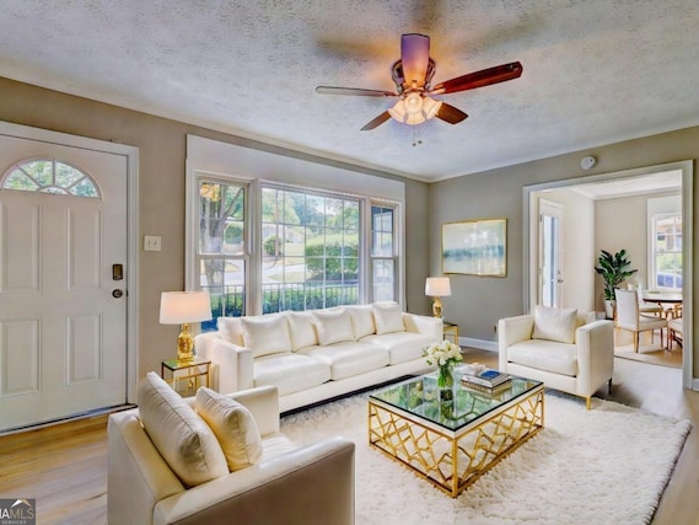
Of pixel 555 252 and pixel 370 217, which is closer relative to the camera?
pixel 370 217

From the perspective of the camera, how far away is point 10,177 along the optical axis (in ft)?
8.70

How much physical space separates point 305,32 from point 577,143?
3487mm

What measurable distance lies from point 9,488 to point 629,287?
326 inches

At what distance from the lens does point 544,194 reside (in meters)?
5.58

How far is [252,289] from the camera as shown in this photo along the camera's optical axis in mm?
3873

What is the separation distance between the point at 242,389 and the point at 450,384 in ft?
4.77

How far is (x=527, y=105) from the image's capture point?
312cm

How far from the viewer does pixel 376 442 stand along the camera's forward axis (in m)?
2.47

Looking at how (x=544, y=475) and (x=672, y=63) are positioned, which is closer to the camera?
(x=544, y=475)

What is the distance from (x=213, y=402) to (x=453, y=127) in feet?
10.8

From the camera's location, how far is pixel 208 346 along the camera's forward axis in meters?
3.03

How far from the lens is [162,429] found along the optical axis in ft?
4.25

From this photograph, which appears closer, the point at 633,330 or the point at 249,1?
the point at 249,1

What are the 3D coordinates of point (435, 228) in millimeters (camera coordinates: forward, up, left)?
(5779, 546, -1366)

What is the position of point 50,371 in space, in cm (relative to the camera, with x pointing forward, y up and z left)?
(280, -84, 229)

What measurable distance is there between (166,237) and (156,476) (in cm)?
256

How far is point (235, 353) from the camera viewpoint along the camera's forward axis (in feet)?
8.69

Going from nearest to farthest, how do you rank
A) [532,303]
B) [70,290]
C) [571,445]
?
[571,445], [70,290], [532,303]

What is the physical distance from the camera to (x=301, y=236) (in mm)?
4318

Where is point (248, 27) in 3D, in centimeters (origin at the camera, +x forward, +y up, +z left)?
(210, 135, 58)

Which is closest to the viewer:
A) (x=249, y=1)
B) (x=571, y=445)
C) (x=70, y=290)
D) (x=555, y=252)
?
(x=249, y=1)

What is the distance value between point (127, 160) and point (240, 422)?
2794 millimetres
